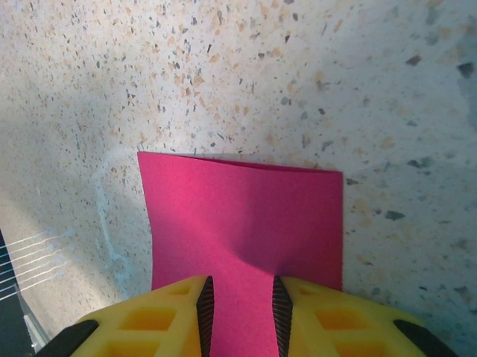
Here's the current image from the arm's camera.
Input: Is the robot's tool lined up with the paper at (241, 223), allowing 3.2 centimetres of error? Write 1 for yes and 0 for no.
Output: 1
